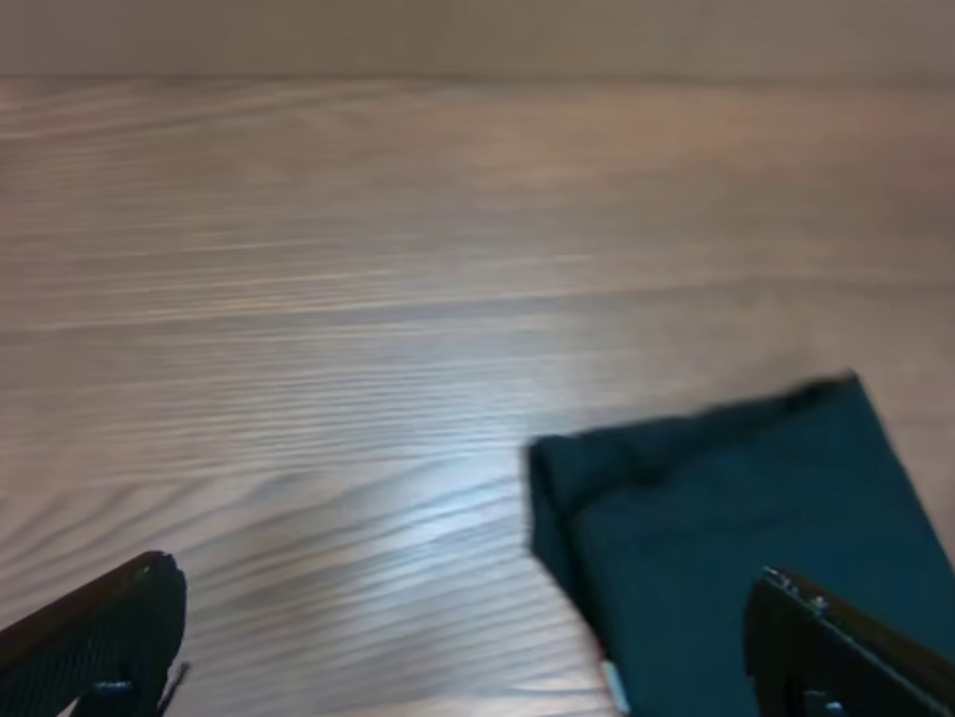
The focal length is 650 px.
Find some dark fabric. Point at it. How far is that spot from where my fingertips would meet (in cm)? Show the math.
Where the fingertips would meet: pixel (464, 589), depth ≈ 9.5 cm
Dark fabric: pixel (681, 500), depth ≈ 34.5 cm
Forward = object depth - fingertip depth = 34.5 - 9.5 = 25.0 cm
Right of the fingertips ≈ 11.4 cm
Down from the fingertips ≈ 4.1 cm
Total distance = √(forward² + right² + down²) = √(25.0² + 11.4² + 4.1²) = 27.8 cm
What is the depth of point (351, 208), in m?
0.397
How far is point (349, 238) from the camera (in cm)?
39.1
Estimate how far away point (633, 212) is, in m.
0.427
